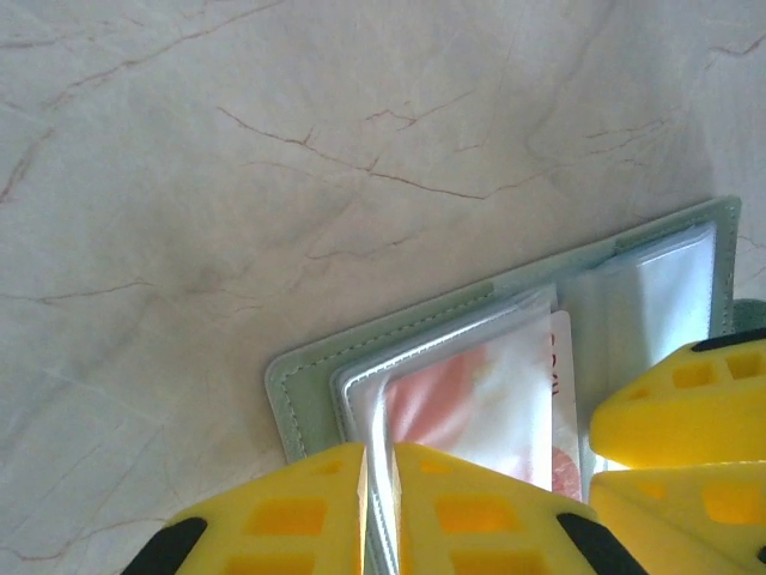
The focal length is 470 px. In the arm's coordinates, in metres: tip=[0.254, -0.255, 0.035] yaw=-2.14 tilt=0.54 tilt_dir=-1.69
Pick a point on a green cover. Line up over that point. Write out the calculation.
Green cover: at (301, 383)
Spot straight below the gripper: (353, 438)
Offset right in the image ≈ -0.009 m
Offset up in the image ≈ 0.013 m
Image right, in the arm's axes = (cos(yaw), sin(yaw)) = (cos(-2.14), sin(-2.14)) = (-0.539, -0.842)
Image up, in the arm's axes = (-sin(yaw), cos(yaw)) = (0.842, -0.539)
Move = offset right × image right + offset up × image up = -0.009 × (-0.539, -0.842) + 0.013 × (0.842, -0.539) = (0.016, 0.001) m
Goal = tip + move = (0.254, -0.255) + (0.016, 0.001) = (0.270, -0.254) m
Distance to move = √(0.016² + 0.001²) = 0.016 m
Lined up before moving (within 0.02 m)? 0.016 < 0.02, so yes
